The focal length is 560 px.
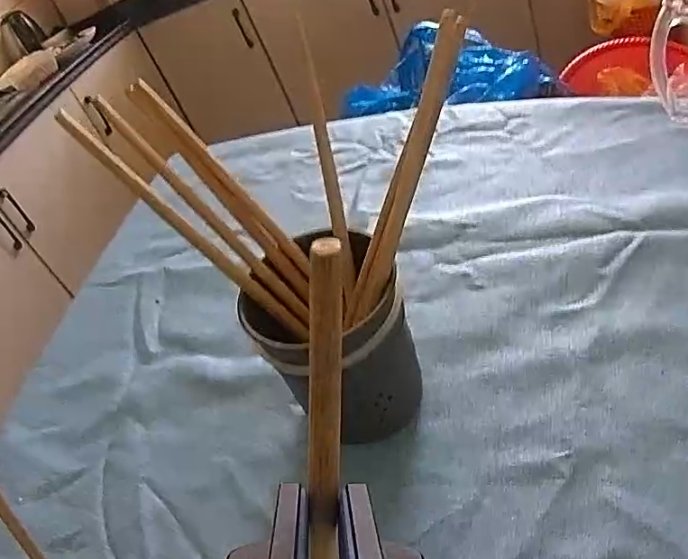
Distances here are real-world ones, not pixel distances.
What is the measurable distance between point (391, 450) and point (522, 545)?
95 mm

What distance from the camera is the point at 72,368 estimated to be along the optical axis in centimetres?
44.3

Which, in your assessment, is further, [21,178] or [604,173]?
[21,178]

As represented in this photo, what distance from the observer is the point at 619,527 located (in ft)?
0.759

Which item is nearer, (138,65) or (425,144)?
(425,144)

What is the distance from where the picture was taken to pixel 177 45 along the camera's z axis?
1.494m

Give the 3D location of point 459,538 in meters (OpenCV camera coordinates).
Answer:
(0.060, 0.130, 0.256)

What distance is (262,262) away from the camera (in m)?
0.285

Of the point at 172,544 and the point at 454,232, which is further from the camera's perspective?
the point at 454,232

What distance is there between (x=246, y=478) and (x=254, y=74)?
1431 mm

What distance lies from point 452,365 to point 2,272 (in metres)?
1.047

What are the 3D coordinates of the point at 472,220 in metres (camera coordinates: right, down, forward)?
(0.098, -0.047, 0.420)

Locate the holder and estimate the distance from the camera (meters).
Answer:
[378, 379], 0.277 meters

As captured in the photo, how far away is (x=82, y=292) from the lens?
52.1 cm

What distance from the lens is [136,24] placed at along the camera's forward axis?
145.0cm

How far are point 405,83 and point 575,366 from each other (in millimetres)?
731

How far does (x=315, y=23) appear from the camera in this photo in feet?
4.550

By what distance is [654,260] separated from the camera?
341mm
